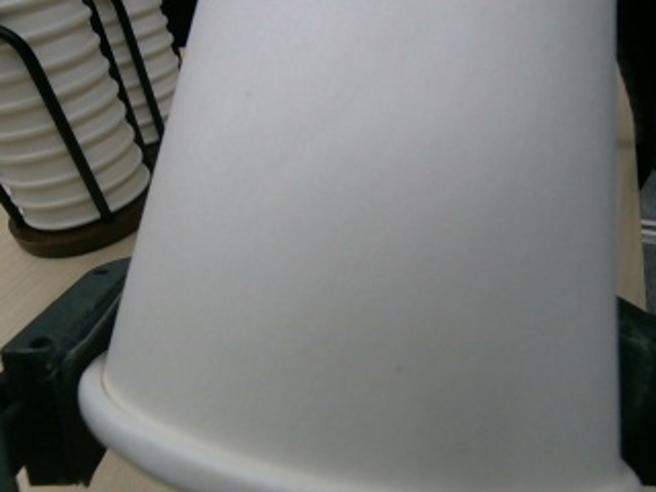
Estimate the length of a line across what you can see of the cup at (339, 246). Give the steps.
True size: about 7.0 cm
Endpoints: (136, 246), (618, 246)
Size in the image = 618 - 136 = 482 px
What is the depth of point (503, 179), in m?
0.05
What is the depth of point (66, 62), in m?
0.23
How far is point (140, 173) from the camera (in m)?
0.29
